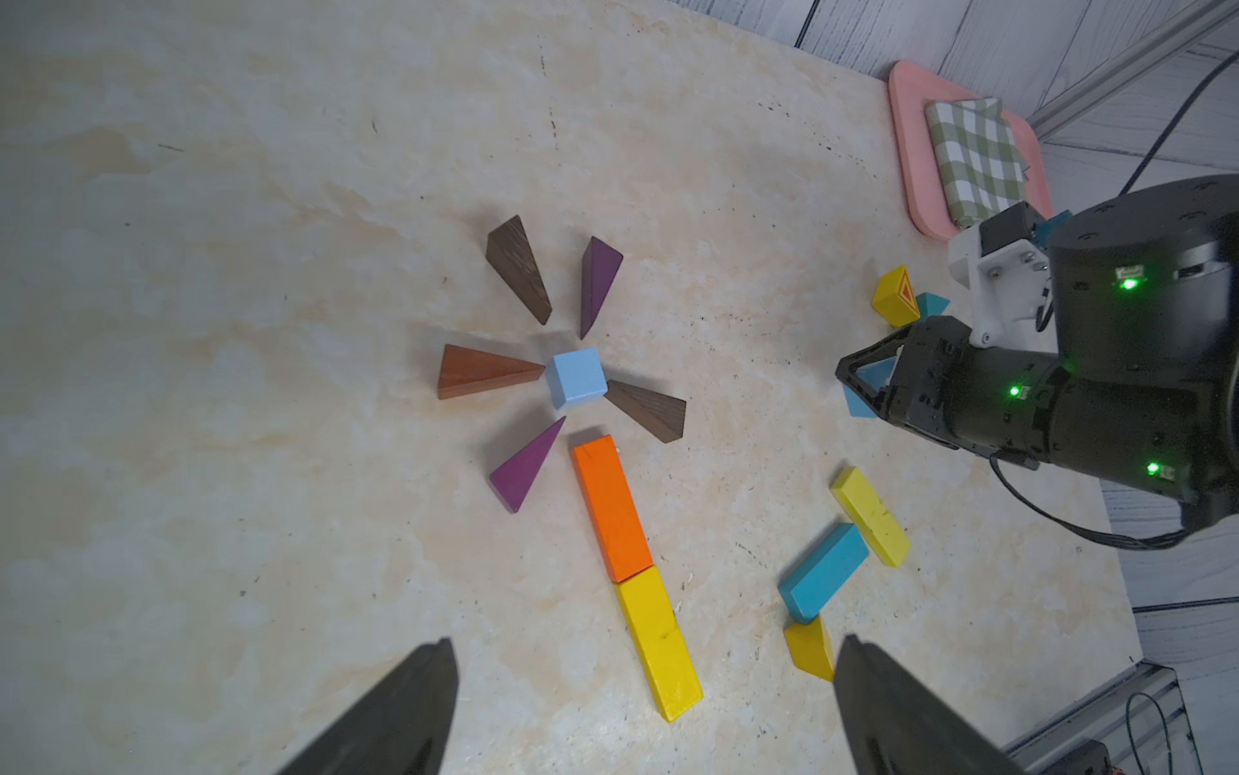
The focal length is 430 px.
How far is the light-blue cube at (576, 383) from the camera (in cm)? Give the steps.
Physical span ≈ 3.2 cm
Endpoints: (567, 353), (582, 403)
Span in pixels = sqrt((582 - 567)^2 + (403 - 353)^2) = 52 px
Depth = focal length * physical span / span in pixels = 430 * 3.2 / 52 = 26.5 cm
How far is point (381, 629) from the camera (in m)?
0.24
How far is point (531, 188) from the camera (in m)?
0.32
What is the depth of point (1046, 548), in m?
0.49
